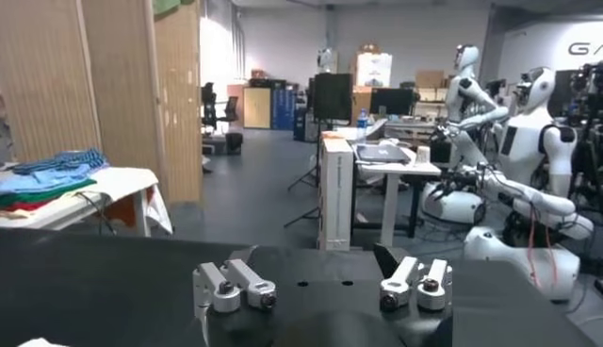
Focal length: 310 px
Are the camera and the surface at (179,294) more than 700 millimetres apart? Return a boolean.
False
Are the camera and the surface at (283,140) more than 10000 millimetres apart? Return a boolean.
False
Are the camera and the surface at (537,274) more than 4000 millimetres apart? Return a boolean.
False
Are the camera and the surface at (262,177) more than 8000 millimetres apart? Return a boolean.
False
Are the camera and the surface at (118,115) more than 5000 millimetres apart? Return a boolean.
False
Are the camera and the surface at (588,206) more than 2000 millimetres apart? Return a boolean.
True
